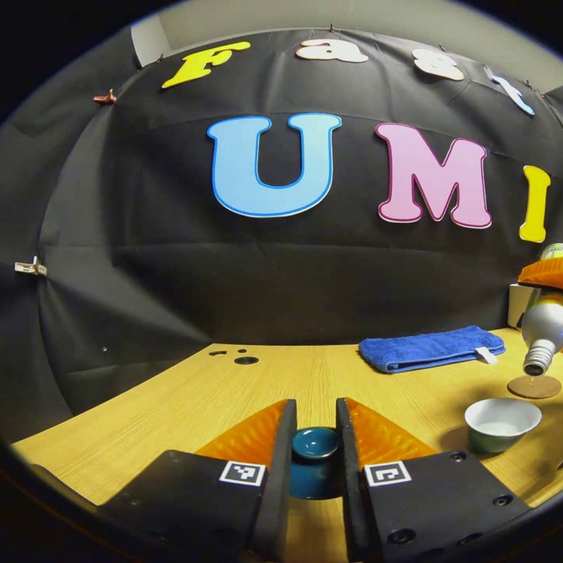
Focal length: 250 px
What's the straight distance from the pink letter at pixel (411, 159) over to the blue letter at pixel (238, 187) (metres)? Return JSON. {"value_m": 0.446}
